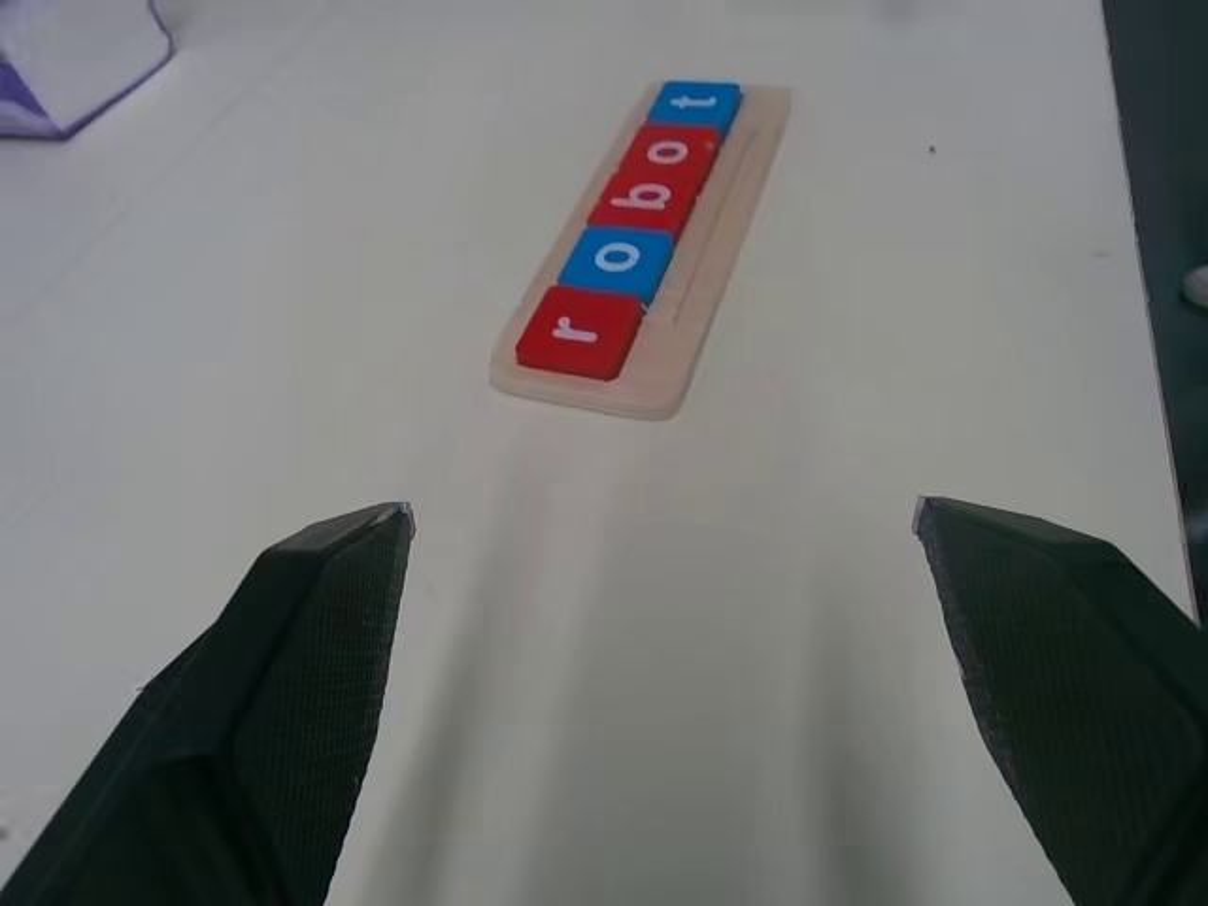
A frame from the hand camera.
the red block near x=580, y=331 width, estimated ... 1.4 inches
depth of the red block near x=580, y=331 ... 9.4 inches
